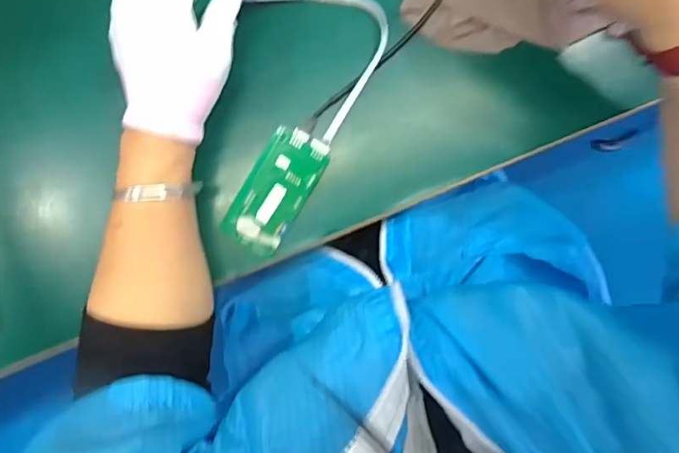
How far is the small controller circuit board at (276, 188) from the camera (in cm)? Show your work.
Endpoints: (311, 135), (244, 243)
Physical span ≈ 10.0 cm
Apparent span = √((311 - 244)² + (243 - 135)²) = 127 px
Focal length ≈ 510 px
Distance from the camera = focal length · physical span / apparent span = 510 · 10.0 / 127 = 40.2 cm
